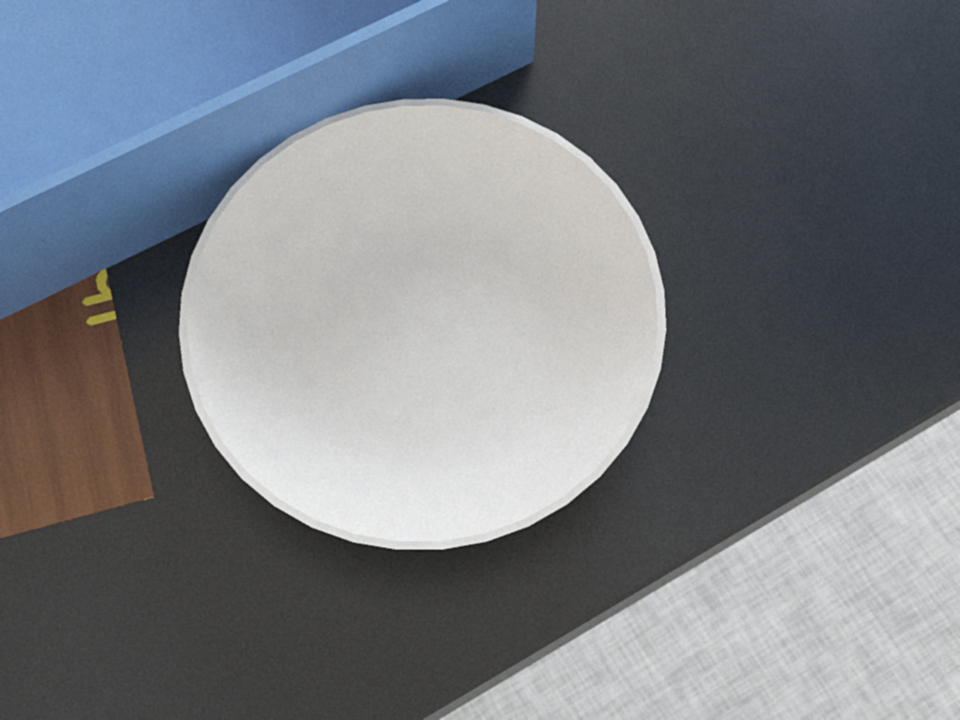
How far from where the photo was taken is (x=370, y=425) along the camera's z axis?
1.948 feet

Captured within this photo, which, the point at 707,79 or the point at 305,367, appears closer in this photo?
the point at 305,367

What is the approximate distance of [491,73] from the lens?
2.117 ft

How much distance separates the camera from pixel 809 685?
1.450 metres

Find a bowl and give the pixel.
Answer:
[422,324]

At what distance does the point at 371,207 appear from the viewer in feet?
2.039

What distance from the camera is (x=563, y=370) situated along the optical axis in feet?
1.963

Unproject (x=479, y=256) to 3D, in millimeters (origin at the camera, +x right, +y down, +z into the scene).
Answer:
(0, -43, 619)

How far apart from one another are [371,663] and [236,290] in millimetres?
155

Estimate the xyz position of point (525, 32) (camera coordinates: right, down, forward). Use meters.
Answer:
(0.019, -0.137, 0.630)

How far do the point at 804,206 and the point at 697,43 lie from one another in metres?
0.089

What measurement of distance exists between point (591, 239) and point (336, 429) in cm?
12.7

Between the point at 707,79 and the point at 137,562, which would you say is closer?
the point at 137,562

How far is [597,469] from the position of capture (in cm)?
55.4

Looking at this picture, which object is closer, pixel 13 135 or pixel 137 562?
pixel 137 562

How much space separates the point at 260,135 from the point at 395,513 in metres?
0.158

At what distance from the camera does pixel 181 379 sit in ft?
1.986

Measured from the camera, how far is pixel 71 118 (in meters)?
0.643
